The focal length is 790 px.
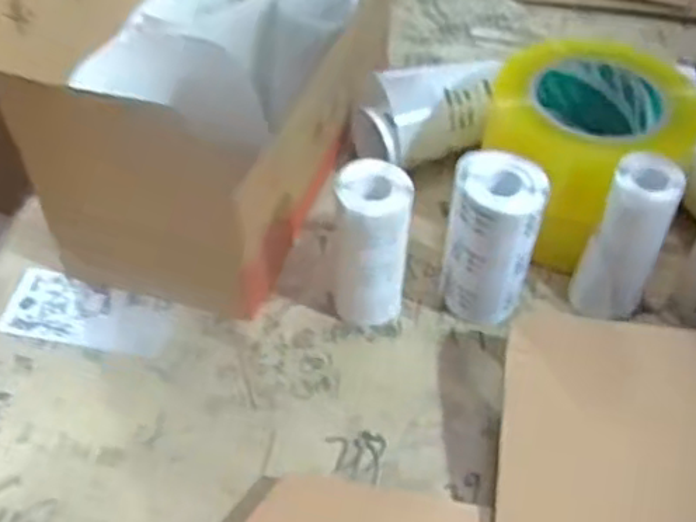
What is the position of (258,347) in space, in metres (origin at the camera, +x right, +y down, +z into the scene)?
(-0.052, 0.050, 0.459)

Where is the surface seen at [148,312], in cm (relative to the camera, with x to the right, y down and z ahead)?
(-12.3, 3.1, 48.2)

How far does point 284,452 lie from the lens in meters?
0.42

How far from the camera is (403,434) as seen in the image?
16.80 inches

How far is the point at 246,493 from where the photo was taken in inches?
15.83

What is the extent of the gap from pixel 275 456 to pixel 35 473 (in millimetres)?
125

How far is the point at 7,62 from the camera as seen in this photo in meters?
0.40

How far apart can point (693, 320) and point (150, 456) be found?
1.056 feet

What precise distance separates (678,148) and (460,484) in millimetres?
234

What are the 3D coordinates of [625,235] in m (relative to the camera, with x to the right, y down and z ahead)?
(0.150, -0.014, 0.432)

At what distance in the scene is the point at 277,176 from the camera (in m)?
0.45

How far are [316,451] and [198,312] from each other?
118mm

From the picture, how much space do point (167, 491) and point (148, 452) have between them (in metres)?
0.03

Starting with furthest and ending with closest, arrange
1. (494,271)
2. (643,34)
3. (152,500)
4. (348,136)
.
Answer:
(643,34) > (348,136) > (494,271) > (152,500)

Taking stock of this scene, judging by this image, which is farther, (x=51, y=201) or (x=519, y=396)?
(x=51, y=201)

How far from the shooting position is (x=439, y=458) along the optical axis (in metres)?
0.42

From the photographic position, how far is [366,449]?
0.42 meters

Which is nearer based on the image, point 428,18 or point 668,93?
point 668,93

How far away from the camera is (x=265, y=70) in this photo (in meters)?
0.54

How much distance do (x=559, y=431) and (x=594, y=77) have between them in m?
0.24

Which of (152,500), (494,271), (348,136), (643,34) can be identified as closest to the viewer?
(152,500)

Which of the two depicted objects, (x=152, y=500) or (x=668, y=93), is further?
(x=668, y=93)

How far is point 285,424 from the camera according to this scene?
42.9 cm
